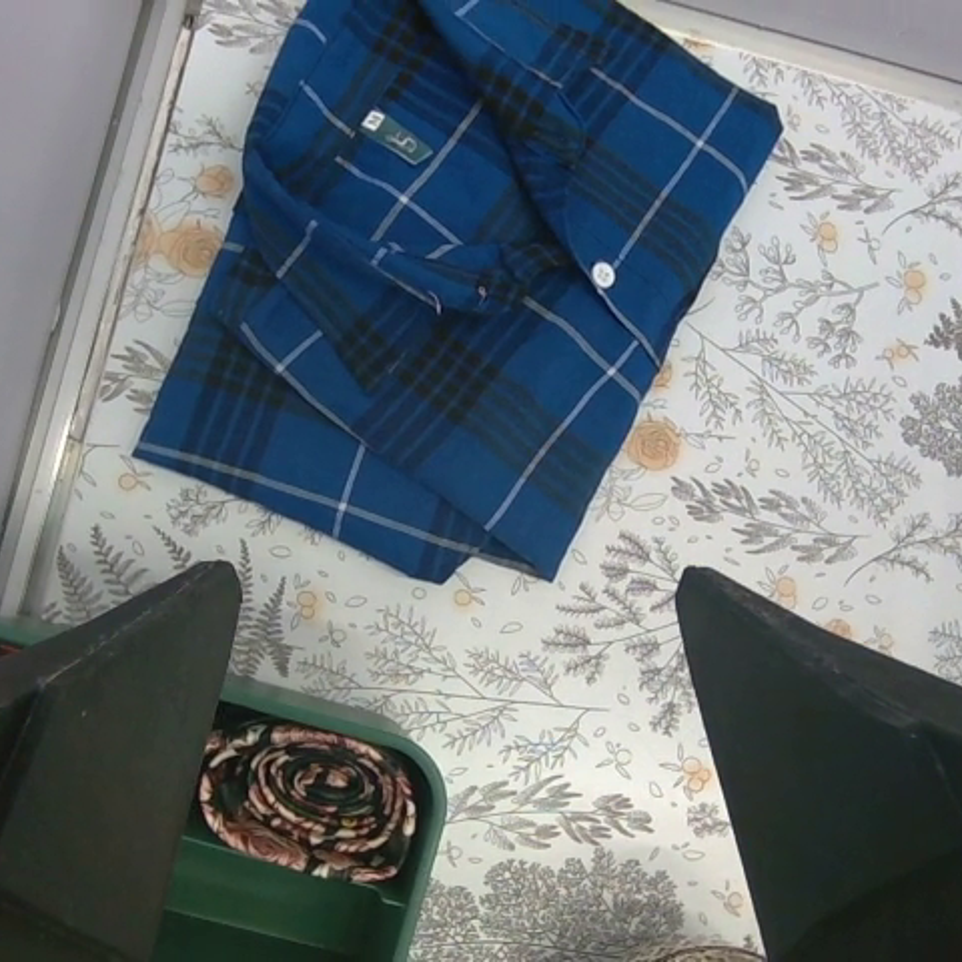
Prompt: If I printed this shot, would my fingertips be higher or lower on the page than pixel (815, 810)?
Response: In the shot, the fingertips appear higher than pixel (815, 810).

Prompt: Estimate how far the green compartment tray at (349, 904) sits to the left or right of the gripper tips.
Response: Should be 5.4 centimeters to the left.

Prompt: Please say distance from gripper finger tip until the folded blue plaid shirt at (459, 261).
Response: Around 26.1 centimeters, I'd say.

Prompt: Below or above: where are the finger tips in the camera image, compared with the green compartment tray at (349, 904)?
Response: In the camera image, the finger tips are above the green compartment tray at (349, 904).

